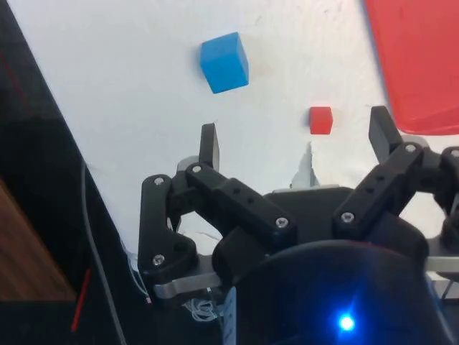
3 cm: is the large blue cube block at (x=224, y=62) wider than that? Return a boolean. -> true
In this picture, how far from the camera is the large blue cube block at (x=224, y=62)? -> approximately 53 cm
